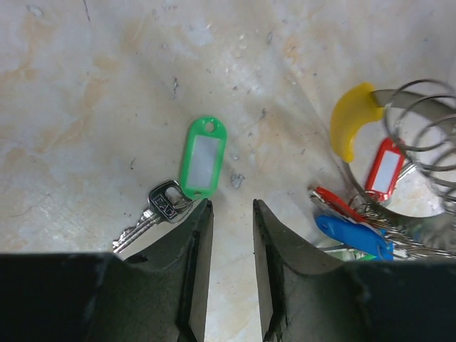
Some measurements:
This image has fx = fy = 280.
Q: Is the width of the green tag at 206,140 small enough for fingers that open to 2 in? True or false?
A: true
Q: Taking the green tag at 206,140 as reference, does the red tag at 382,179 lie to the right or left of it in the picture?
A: right
